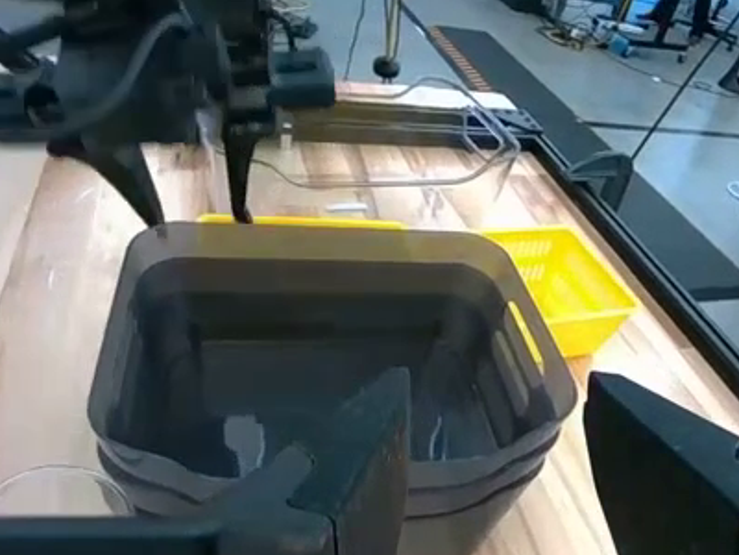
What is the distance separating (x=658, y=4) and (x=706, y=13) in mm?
362

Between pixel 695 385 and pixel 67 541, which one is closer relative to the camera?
pixel 67 541

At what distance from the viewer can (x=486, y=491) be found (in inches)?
10.40

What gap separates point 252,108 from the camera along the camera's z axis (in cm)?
33.0

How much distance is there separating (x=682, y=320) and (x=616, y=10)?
4.45 m

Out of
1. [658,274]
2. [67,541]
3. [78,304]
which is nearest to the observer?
[67,541]

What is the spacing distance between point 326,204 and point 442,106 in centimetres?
29.4

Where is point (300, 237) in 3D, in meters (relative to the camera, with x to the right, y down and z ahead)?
(-0.036, -0.022, 0.335)

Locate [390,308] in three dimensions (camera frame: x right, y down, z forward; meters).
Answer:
(0.014, 0.019, 0.368)

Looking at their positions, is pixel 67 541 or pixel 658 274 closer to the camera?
pixel 67 541

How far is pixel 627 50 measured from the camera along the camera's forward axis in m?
4.12

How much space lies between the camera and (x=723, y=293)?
6.657 ft

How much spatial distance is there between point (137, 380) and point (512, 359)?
0.600 ft

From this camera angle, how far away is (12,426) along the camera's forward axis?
36.0cm

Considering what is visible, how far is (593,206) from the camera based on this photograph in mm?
634

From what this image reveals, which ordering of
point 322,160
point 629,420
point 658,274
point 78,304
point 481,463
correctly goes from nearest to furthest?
1. point 629,420
2. point 481,463
3. point 78,304
4. point 658,274
5. point 322,160

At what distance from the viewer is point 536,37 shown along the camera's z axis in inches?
163.69

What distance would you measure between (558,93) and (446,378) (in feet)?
11.04

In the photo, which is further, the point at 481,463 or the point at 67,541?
the point at 481,463

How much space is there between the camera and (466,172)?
2.210 ft

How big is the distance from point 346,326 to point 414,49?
3.43m

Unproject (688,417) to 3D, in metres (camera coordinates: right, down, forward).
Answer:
(0.045, 0.020, 0.079)

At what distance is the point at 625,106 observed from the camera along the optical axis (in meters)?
3.38
